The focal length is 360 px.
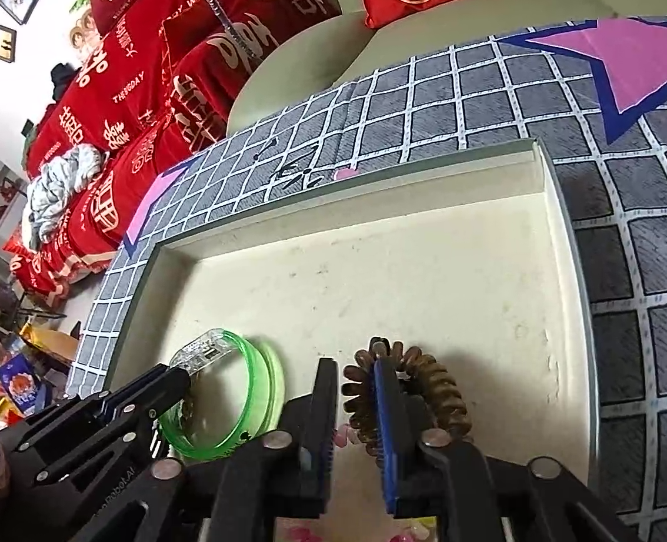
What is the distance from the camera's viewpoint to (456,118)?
22.1 cm

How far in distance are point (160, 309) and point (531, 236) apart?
0.272m

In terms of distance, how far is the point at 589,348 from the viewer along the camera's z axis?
0.290 ft

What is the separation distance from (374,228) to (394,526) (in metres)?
0.153

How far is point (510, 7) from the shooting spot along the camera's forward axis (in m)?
0.460

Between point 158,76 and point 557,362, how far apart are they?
1.744 metres

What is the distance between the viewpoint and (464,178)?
0.165m

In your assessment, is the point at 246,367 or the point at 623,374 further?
the point at 246,367

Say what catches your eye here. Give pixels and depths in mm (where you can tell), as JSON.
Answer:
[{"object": "green bangle", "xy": [259, 395]}, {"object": "brown spiral band", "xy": [427, 384]}, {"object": "cream tray", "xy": [421, 260], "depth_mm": 177}]

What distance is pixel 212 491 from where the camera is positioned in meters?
0.063

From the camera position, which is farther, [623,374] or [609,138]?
[609,138]

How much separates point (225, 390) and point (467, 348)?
139 millimetres

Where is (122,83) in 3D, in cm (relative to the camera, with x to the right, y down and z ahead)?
(-106.0, -93.0, 139.6)

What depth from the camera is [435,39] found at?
51.9cm

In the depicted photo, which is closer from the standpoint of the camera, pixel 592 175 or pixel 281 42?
pixel 592 175

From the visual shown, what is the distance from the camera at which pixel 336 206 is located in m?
0.205

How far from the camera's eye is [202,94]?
2.568 ft

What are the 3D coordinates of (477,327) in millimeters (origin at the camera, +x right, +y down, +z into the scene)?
(61, 24, 144)
